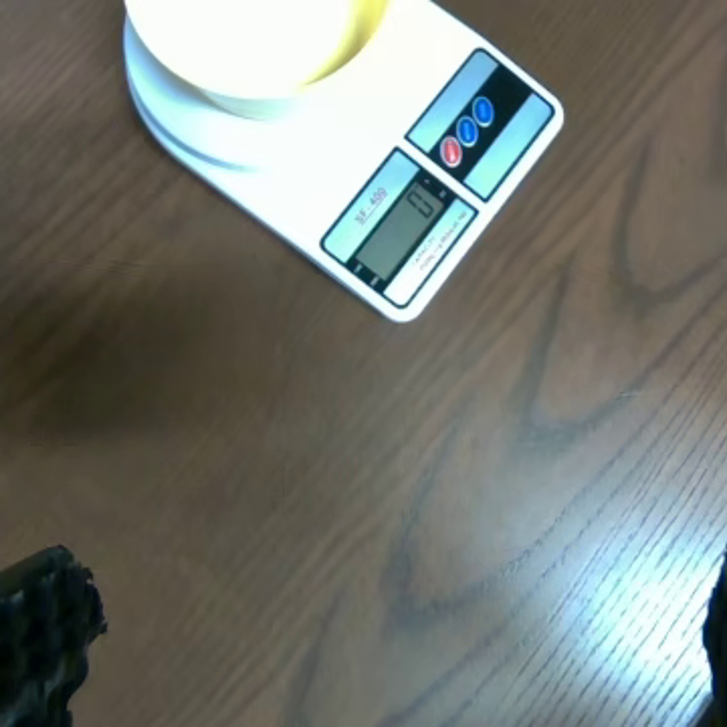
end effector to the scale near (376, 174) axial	0.280 m
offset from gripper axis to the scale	left by 0.017 m, up by 0.010 m
